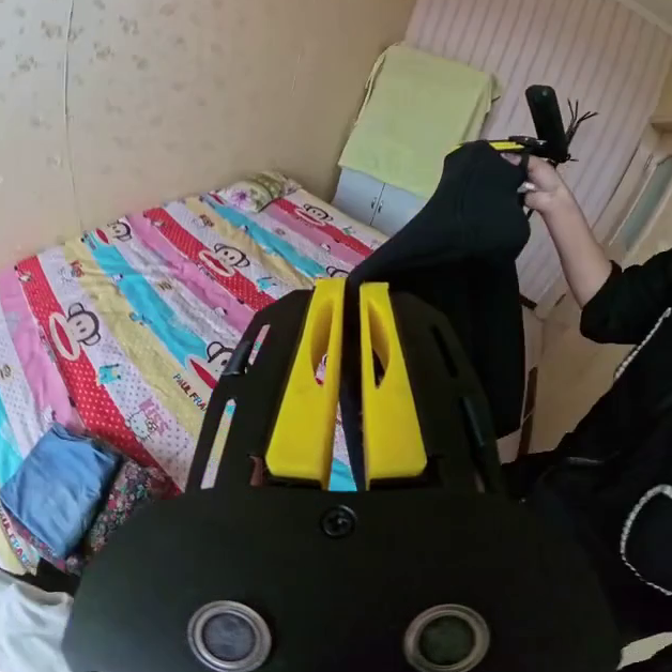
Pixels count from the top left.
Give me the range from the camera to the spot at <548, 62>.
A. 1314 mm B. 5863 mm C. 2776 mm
A
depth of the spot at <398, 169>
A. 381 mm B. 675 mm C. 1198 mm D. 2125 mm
D
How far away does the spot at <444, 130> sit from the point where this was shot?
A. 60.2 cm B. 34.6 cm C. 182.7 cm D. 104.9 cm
C
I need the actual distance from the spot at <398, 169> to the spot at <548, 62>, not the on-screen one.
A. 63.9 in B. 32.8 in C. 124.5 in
A
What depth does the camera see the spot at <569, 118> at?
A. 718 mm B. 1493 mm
B
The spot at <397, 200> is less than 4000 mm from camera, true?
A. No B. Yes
B
